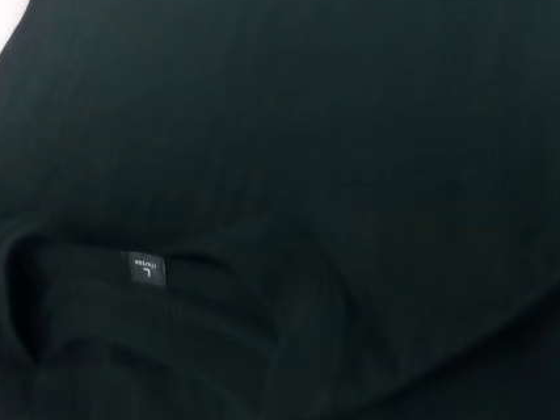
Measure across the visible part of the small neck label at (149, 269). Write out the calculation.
Physical size ≈ 1.5 cm
Opposite edges: (130, 269), (164, 269)
Size in the image = 164 - 130 = 34 px
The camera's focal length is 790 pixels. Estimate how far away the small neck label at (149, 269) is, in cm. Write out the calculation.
Distance = focal length × physical size / size in the image = 790 × 1.5 / 34 = 34.9 cm
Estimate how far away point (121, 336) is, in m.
0.365
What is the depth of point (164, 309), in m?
0.360
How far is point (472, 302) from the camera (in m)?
0.277
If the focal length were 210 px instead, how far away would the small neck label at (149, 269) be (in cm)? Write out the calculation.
Distance = focal length × physical size / size in the image = 210 × 1.5 / 34 = 9.3 cm
